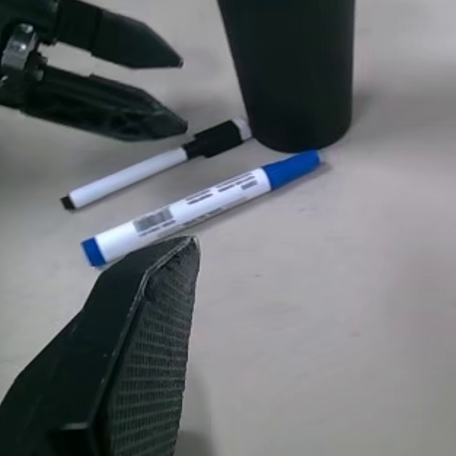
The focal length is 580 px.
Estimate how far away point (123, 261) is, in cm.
8.3
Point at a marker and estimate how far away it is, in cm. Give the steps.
Pixel: (105, 248)
Endpoints: (86, 256), (316, 154)
Size in the image = sqrt((316 - 86)**2 + (256 - 154)**2) = 252 px
Physical size ~ 12.4 cm
Distance from the camera = focal length * physical size / size in the image = 580 * 12.4 / 252 = 28.5 cm
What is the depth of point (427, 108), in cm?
33.5
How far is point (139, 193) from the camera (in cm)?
30.8
